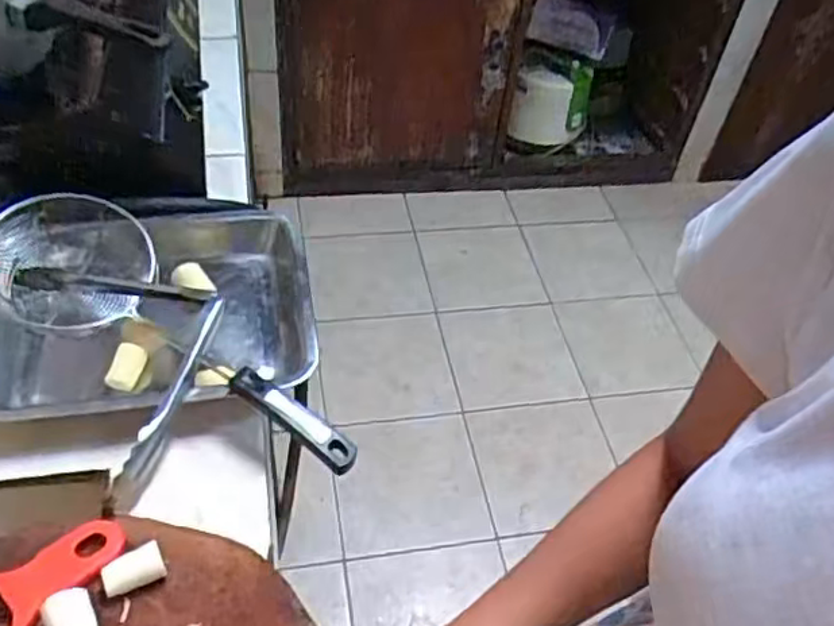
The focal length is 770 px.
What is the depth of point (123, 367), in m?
0.692
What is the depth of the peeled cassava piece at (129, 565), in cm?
55.9
